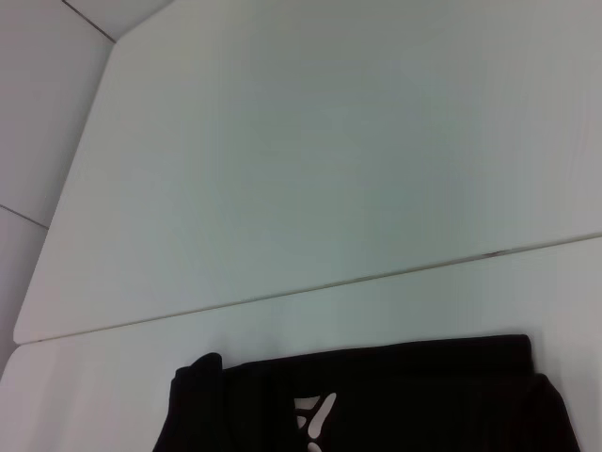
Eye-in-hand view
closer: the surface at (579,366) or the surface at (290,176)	the surface at (579,366)
